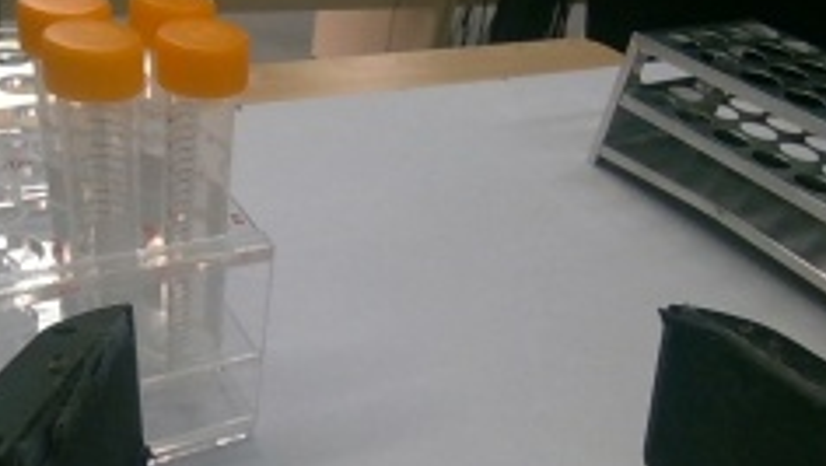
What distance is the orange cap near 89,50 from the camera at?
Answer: 154mm
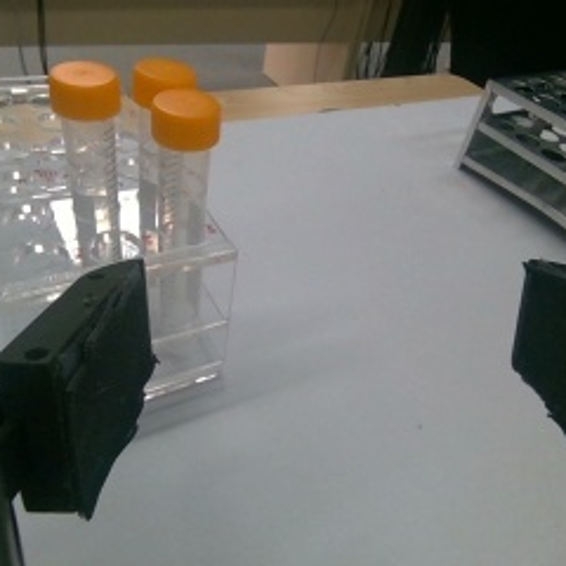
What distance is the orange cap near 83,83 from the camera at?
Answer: 151mm
